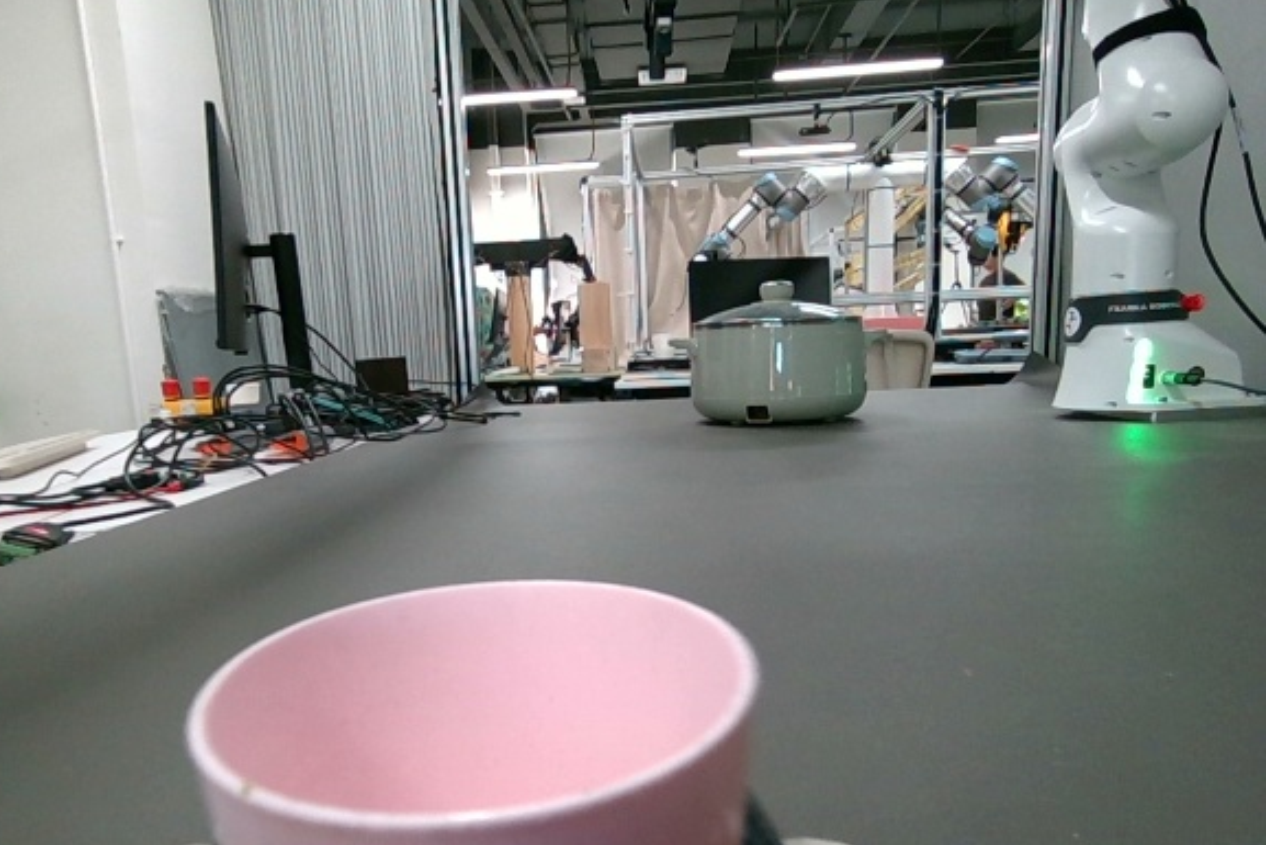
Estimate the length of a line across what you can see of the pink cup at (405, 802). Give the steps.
Real span ≈ 6.7 cm
Endpoints: (207, 802), (742, 802)
Apparent span = 742 - 207 = 535 px
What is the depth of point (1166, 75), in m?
0.895
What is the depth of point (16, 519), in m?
0.769
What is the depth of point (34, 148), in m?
2.456
